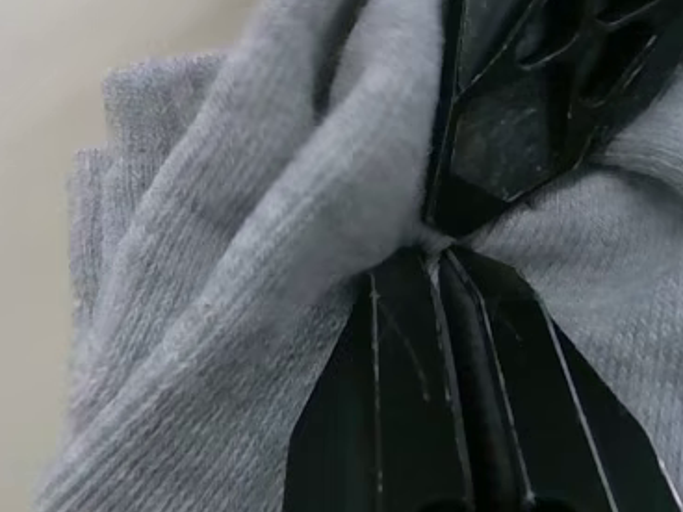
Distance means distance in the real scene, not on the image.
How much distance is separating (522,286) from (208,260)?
36mm

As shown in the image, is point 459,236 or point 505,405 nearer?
point 505,405

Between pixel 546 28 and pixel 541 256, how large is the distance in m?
0.029

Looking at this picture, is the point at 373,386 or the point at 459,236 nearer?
the point at 373,386

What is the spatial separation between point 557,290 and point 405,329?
0.100 ft

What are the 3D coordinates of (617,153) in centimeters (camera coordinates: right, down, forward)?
(3.5, -1.3, 9.1)

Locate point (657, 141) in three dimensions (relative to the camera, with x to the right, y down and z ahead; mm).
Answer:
(40, -14, 90)

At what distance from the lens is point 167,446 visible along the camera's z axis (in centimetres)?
7.8

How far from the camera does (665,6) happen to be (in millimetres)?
79

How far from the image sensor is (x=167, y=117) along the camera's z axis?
0.094m

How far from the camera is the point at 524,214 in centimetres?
9.3

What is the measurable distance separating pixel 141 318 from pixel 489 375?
40 millimetres

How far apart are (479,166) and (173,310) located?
4.0cm

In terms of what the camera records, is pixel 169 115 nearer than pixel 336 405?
No

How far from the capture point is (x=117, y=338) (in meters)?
0.083

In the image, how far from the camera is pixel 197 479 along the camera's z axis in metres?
0.079

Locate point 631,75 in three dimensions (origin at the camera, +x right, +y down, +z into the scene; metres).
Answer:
(0.034, -0.021, 0.083)

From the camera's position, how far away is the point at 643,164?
91 mm

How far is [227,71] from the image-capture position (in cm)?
8.6

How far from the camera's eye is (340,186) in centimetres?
7.9
